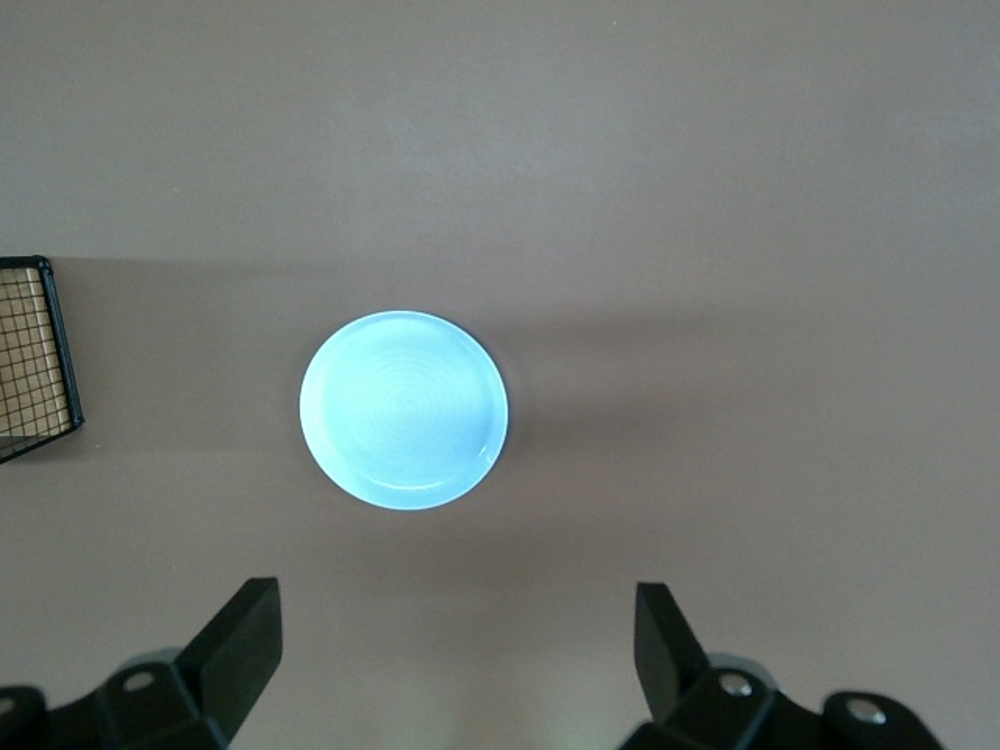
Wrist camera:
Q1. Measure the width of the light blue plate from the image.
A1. Around 18.8 cm

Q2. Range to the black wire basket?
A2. Around 53.3 cm

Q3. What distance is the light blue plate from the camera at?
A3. Around 55.3 cm

